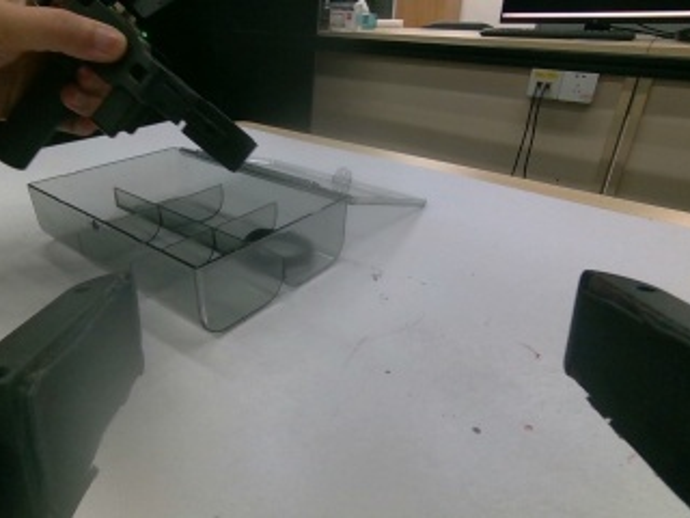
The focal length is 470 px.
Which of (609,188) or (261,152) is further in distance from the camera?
(609,188)

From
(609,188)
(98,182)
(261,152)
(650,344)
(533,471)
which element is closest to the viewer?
(650,344)

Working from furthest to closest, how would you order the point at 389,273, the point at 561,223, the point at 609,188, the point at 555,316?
the point at 609,188 → the point at 561,223 → the point at 389,273 → the point at 555,316

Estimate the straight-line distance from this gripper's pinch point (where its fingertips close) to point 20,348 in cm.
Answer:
6.9

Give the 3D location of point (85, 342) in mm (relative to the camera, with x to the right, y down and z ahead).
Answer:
(-38, 12, 65)

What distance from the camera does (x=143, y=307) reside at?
258mm

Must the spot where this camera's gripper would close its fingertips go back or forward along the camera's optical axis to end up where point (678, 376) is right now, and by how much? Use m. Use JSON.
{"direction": "back", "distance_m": 0.043}

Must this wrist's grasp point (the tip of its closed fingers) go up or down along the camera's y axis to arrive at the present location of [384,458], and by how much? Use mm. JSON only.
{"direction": "down", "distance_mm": 70}

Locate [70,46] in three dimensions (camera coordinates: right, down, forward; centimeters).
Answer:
(-13.7, -10.6, 22.3)

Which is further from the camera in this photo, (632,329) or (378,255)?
(378,255)

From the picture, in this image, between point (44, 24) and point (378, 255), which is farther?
point (378, 255)

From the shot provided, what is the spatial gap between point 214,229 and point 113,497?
17.7 cm

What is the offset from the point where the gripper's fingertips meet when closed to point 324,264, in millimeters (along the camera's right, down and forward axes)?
(-14, -3, 192)

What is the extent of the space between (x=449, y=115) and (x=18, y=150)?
1408 mm

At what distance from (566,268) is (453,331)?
0.372 ft

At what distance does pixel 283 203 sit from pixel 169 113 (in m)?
0.100

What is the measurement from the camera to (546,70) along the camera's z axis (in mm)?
1314

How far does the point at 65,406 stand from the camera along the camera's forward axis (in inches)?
2.35

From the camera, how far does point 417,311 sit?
26.8 centimetres

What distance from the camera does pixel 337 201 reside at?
289 millimetres

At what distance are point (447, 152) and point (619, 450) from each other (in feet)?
4.783

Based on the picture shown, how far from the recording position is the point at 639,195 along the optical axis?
1320 mm

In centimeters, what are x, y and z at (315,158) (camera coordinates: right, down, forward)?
(-3.2, -10.9, 51.1)

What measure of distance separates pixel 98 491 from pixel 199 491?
3.6 centimetres

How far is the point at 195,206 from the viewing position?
0.381 meters

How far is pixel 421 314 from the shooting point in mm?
267

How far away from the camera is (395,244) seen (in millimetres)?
340
